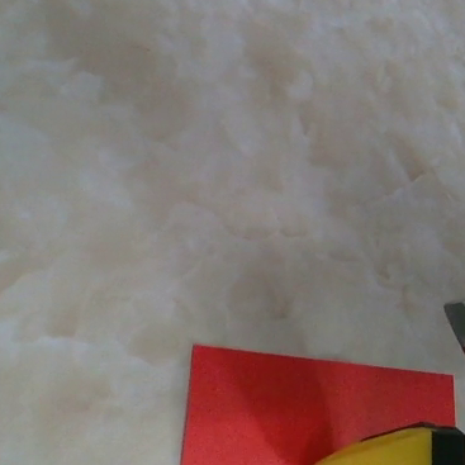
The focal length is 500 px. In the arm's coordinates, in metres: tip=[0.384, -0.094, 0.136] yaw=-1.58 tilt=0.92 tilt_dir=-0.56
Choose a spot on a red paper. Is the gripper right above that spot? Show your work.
Red paper: at (266, 414)
Spot straight below the gripper: (47, 380)
Error right in the picture: about 0.105 m
Error up in the picture: about -0.017 m
Picture right, in the arm's axes = (cos(yaw), sin(yaw)) = (cos(-1.58), sin(-1.58)) = (-0.009, -1.000)
Picture up, in the arm's axes = (-sin(yaw), cos(yaw)) = (1.000, -0.009)
Move = error right * picture right + error up * picture up = 0.105 * (-0.009, -1.000) + (-0.017) * (1.000, -0.009) = (-0.018, -0.105) m
Goal = tip + move = (0.384, -0.094) + (-0.018, -0.105) = (0.366, -0.199) m
Distance to move = sqrt((-0.018)^2 + (-0.105)^2) = 0.107 m
Lined up (within 0.02 m)? 0.107 >= 0.02, so no
